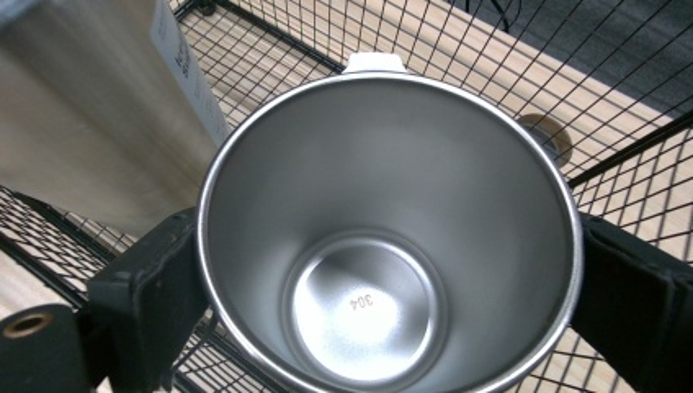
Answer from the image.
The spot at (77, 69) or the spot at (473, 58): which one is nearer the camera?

the spot at (77, 69)

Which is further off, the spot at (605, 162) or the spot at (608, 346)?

the spot at (605, 162)

